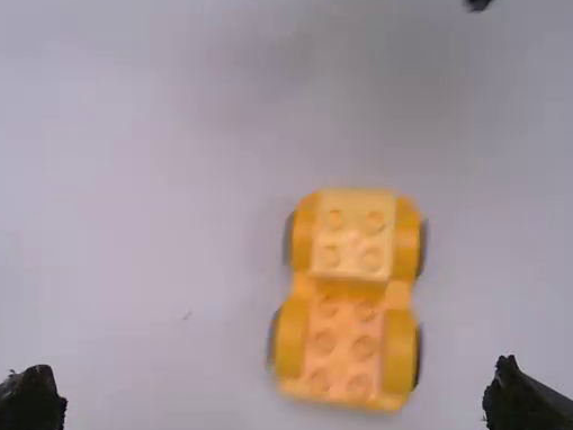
What is the direct line distance between the surface at [435, 272] and the paler yellow sloped brick @ [352, 236]?
(A) 1 in (B) 2 in
B
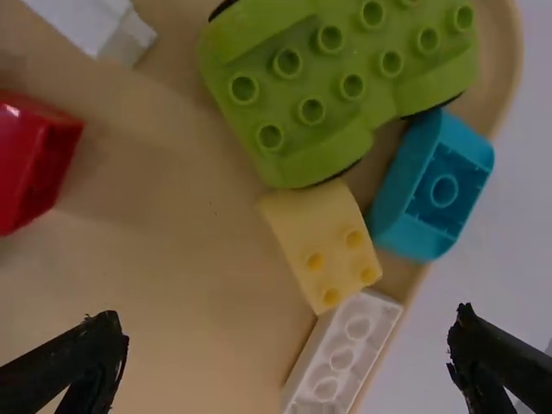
What is the direct line distance between the surface at [269, 391] and the yellow block @ [321, 241]?
(A) 6 in (B) 2 in (C) 3 in (D) 1 in
C
